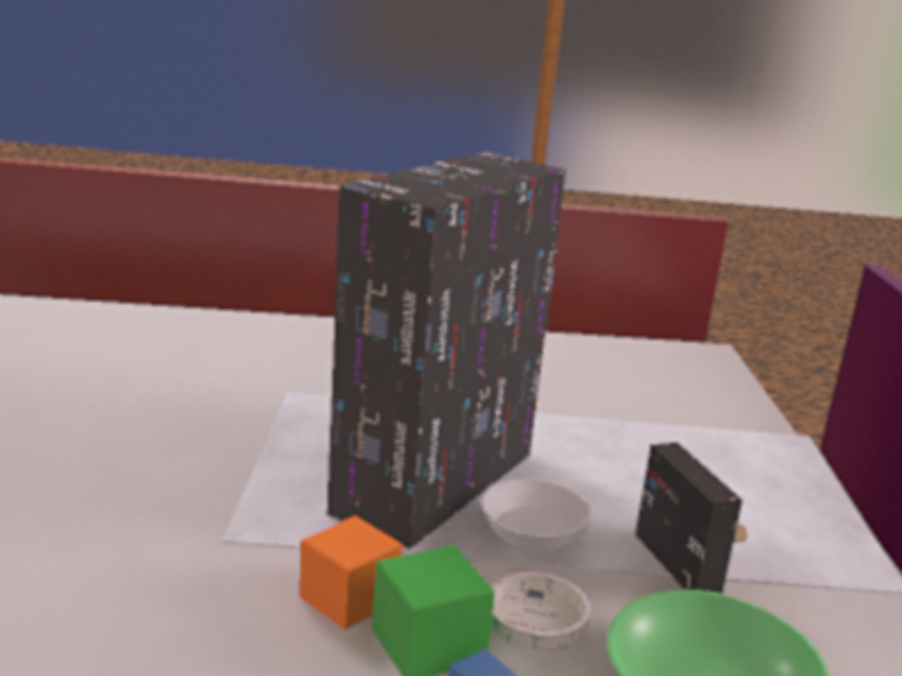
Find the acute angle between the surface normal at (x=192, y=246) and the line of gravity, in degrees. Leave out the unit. 90
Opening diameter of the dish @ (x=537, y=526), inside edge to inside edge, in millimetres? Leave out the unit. 81
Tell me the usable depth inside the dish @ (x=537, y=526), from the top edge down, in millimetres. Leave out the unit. 19
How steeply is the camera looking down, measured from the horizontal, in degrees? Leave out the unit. 21
